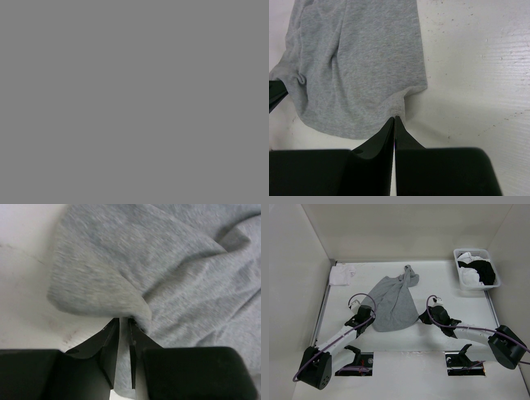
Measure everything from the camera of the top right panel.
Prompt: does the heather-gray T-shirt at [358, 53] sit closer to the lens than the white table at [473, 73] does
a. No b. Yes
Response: a

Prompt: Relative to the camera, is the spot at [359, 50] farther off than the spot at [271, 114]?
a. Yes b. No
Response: b

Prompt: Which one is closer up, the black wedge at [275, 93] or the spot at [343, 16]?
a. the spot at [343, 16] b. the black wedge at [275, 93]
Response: a

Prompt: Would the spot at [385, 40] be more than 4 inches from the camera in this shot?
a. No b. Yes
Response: b

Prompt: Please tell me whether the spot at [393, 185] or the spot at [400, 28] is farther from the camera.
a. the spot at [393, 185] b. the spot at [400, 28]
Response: b

